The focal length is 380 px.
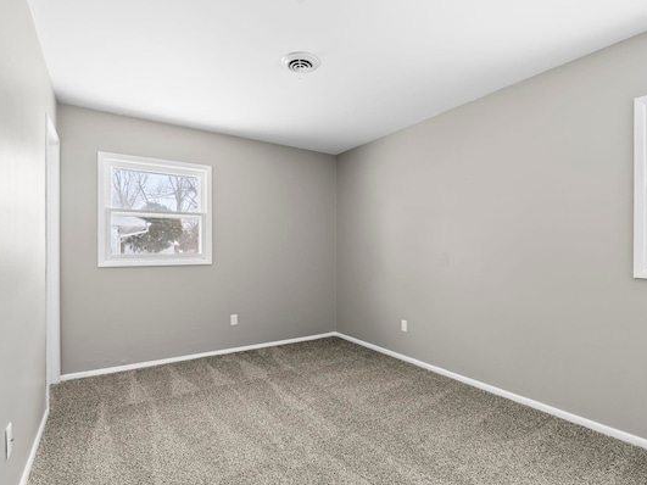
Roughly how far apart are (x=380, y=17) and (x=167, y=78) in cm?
164

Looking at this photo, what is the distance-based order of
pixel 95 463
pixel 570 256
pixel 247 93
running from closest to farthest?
pixel 95 463 < pixel 570 256 < pixel 247 93

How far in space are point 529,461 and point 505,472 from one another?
0.67 feet

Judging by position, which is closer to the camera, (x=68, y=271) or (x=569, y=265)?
(x=569, y=265)

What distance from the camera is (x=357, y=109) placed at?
3431 millimetres

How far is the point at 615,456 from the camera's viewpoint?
2.05m

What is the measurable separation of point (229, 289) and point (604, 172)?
3.50m

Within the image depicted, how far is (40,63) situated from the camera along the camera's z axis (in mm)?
2461

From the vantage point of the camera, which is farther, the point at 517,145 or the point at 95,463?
the point at 517,145

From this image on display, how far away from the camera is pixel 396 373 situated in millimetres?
3469

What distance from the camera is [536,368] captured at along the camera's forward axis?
2.69m

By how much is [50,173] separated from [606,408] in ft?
14.1

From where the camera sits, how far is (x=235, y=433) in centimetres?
240

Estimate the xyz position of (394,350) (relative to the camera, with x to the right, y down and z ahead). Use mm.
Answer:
(764, 1159, 4032)

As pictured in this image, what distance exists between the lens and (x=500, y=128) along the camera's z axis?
9.72 ft

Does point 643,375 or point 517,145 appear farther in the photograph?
point 517,145

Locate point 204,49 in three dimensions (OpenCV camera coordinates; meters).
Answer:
(-0.75, -1.22, 2.45)

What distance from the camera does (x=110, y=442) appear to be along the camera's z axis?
7.53 feet

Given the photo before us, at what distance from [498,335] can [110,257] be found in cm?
349

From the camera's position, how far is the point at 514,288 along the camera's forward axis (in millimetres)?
2848

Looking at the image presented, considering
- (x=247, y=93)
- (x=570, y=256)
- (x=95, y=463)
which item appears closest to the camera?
(x=95, y=463)

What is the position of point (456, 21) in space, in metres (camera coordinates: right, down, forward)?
(0.75, -1.24, 2.12)

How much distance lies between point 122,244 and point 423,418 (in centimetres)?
309
